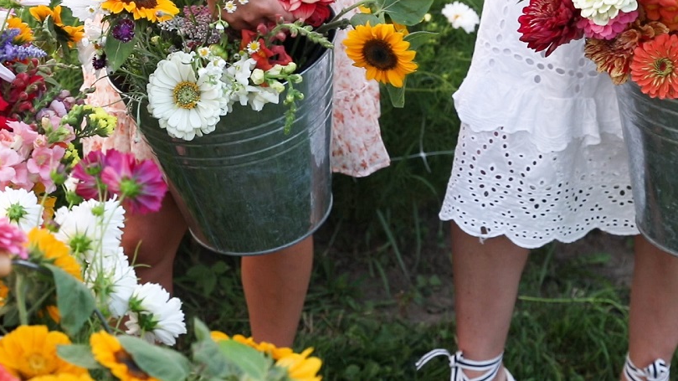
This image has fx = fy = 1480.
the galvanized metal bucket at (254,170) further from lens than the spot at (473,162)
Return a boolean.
False
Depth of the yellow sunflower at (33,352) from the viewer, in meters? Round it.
1.4 meters
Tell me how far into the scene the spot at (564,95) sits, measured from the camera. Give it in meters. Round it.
2.2 meters
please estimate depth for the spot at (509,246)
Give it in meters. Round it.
2.4 meters
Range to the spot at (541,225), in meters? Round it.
2.3 meters
